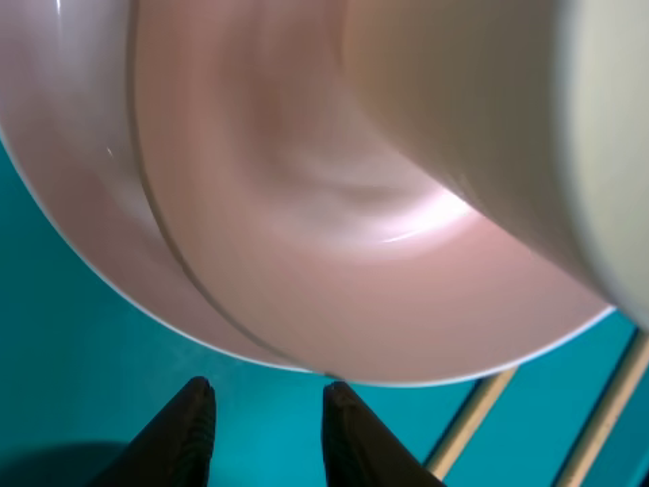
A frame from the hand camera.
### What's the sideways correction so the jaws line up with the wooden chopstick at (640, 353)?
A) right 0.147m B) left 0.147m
A)

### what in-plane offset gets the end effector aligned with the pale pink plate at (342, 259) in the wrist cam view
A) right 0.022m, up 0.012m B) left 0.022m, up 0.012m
A)

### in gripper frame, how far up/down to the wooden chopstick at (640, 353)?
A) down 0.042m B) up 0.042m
A)

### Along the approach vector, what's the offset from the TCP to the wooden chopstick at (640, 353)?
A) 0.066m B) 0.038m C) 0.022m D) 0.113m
A)

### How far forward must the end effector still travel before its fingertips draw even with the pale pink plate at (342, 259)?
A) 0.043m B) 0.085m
A)

